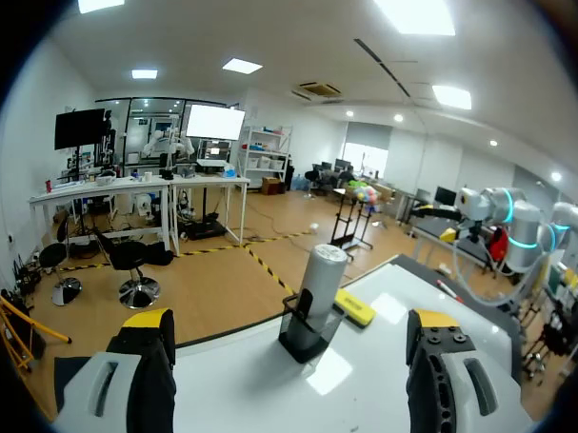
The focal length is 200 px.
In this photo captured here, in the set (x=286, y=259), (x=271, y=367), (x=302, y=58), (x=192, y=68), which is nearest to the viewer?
(x=271, y=367)

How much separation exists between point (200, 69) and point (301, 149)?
11.075ft

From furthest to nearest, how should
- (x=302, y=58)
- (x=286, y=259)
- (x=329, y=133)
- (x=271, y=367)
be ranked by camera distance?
(x=329, y=133) → (x=302, y=58) → (x=286, y=259) → (x=271, y=367)

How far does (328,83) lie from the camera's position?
3.211 meters

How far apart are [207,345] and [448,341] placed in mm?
341

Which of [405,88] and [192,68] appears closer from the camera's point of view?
[405,88]

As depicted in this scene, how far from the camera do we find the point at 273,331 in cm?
32.9

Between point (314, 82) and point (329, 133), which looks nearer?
point (314, 82)

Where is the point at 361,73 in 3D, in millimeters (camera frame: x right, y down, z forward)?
(1122, -2288, 2459)

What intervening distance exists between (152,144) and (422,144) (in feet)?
17.828

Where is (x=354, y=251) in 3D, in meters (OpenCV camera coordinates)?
(0.893, 0.475, 2.614)

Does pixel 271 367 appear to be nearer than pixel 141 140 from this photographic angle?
Yes

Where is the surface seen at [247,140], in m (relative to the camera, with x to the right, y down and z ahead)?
(-0.994, -1.811, 4.478)

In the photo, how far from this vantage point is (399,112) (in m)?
3.422

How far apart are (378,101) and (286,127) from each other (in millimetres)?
2430

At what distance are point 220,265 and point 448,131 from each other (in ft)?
16.449

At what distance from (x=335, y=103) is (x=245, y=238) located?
3842mm

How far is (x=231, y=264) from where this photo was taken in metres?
1.843

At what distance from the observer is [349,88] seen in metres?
3.253

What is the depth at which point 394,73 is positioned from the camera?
6.803 feet

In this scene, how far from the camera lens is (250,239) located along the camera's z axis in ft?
7.934

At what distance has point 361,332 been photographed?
0.349 m

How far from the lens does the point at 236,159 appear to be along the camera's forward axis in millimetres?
4667
